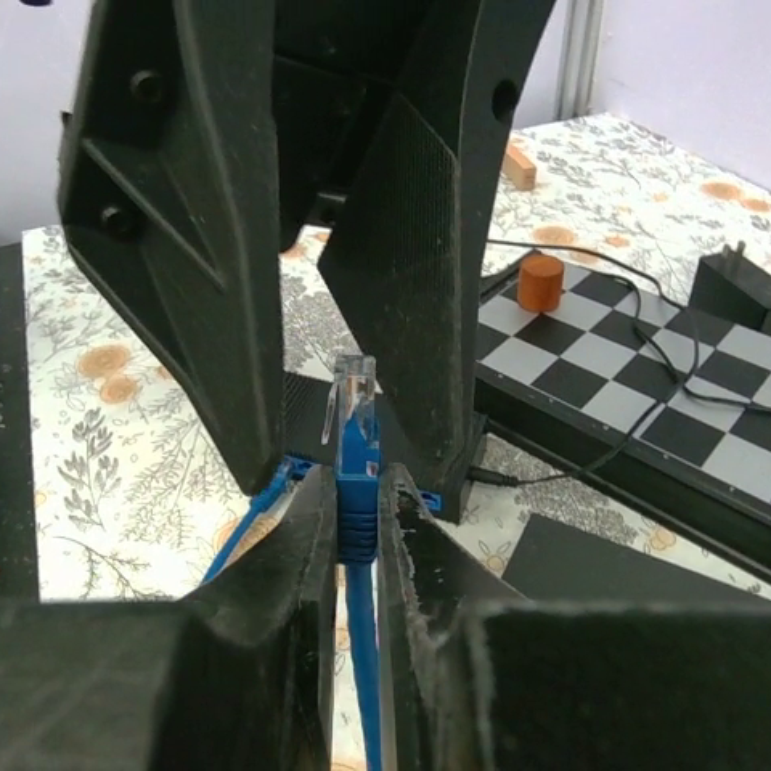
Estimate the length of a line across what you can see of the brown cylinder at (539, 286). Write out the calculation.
Physical size ≈ 3.9 cm
Opposite edges: (537, 312), (542, 255)
Apparent size = sqrt((542 - 537)^2 + (312 - 255)^2) = 57 px
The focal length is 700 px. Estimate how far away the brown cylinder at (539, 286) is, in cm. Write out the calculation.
Depth = focal length * physical size / apparent size = 700 * 3.9 / 57 = 47.9 cm
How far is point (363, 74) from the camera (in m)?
0.155
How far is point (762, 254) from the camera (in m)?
0.596
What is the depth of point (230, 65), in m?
0.112
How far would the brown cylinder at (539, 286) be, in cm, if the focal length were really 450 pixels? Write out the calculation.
Depth = focal length * physical size / apparent size = 450 * 3.9 / 57 = 30.8 cm
